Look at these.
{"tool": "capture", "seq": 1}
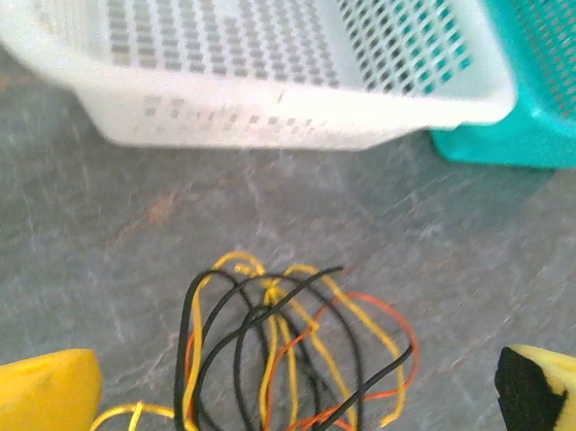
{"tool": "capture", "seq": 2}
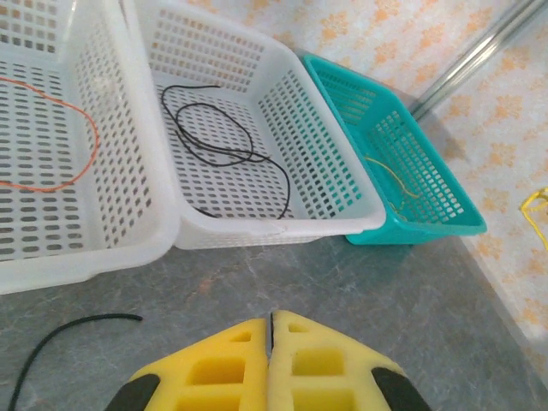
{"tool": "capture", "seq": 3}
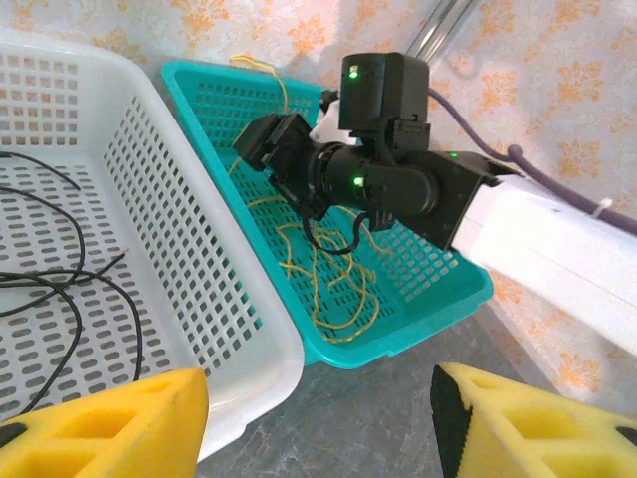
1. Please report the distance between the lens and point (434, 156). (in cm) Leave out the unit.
26.1
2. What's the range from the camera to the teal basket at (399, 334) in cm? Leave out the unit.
30.2
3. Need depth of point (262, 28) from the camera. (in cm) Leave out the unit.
43.5
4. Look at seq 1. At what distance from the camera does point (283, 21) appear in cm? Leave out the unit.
32.8
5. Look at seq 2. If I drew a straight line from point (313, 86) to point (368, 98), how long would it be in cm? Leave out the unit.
23.5
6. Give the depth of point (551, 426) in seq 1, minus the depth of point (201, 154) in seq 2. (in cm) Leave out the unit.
-36.3
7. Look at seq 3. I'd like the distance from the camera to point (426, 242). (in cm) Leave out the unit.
46.0
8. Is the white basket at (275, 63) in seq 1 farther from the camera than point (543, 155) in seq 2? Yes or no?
no
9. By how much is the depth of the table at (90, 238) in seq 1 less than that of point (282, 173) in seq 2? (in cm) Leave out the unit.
29.0
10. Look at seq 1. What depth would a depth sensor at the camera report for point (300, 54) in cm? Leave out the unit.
32.0
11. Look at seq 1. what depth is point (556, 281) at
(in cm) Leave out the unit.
35.8
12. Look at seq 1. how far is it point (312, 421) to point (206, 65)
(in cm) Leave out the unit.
23.2
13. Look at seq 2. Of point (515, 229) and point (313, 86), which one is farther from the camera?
point (515, 229)
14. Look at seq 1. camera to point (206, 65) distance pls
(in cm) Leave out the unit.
27.8
